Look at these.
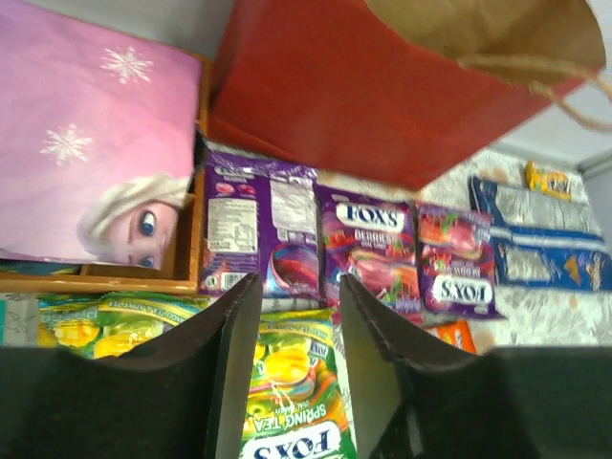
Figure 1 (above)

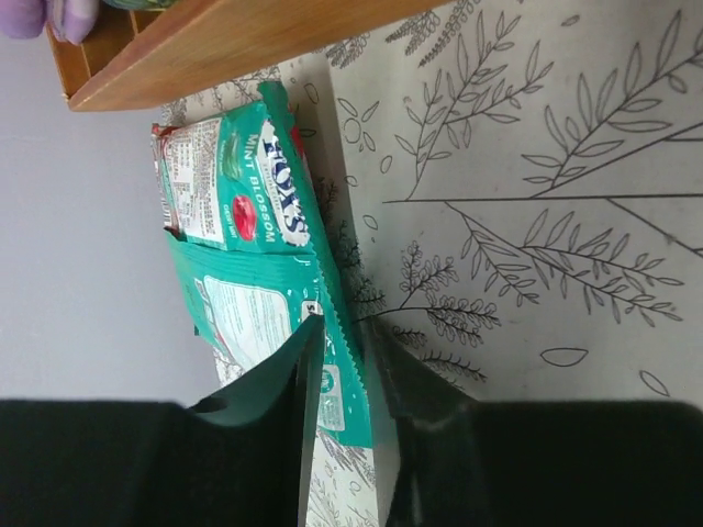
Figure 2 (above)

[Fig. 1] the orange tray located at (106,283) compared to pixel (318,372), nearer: the orange tray located at (106,283)
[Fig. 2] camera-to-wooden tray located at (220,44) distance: 11 cm
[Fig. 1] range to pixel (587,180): 81 cm
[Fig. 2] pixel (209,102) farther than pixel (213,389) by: 13 cm
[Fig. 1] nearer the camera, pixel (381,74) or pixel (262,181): pixel (381,74)
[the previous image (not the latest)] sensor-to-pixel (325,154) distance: 41 cm
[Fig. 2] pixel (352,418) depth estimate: 16 cm
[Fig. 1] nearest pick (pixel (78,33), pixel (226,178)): pixel (78,33)
